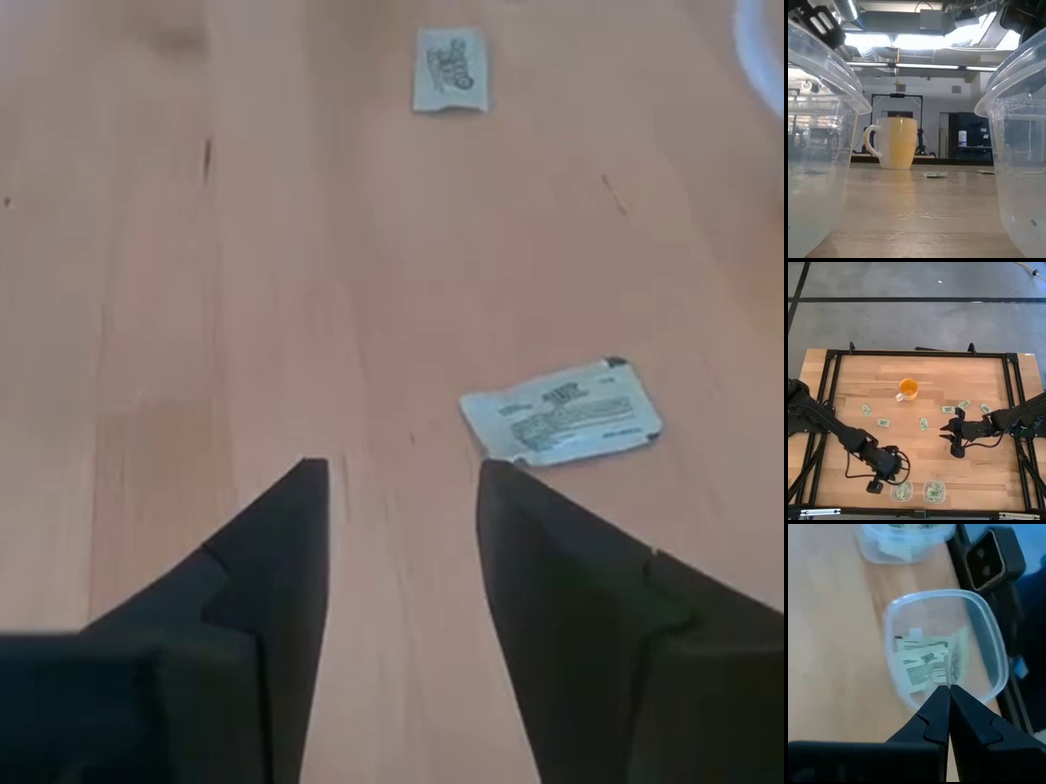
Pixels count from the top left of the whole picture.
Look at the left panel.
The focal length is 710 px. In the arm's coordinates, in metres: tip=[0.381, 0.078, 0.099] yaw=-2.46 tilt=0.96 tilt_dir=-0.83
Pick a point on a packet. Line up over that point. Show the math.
Packet: pixel (563, 414)
Where the gripper would land: (411, 668)
Gap right in the picture: about 0.054 m
Gap up in the picture: about 0.078 m
Picture right, in the arm's axes = (cos(yaw), sin(yaw)) = (cos(-2.46), sin(-2.46)) = (-0.777, -0.630)
Picture up, in the arm's axes = (-sin(yaw), cos(yaw)) = (0.630, -0.777)
Move = gap right * picture right + gap up * picture up = 0.054 * (-0.777, -0.630) + 0.078 * (0.630, -0.777) = (0.007, -0.095) m
New position = tip + move = (0.381, 0.078) + (0.007, -0.095) = (0.388, -0.017) m
Distance to move = sqrt(0.007^2 + (-0.095)^2) = 0.095 m
Already lined up (within 0.02 m)? 0.095 >= 0.02, so no
